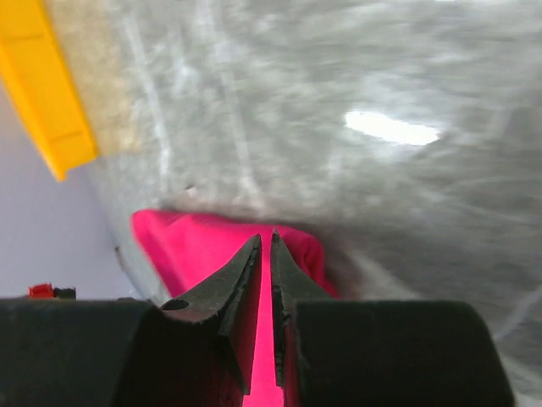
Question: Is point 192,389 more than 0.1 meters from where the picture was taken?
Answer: No.

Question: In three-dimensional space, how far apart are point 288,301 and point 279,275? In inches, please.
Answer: 0.8

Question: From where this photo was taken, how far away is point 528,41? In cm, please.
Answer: 7.1

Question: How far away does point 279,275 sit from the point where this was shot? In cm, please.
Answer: 9.6

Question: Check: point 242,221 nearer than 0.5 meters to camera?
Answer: Yes.

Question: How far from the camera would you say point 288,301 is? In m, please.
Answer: 0.076

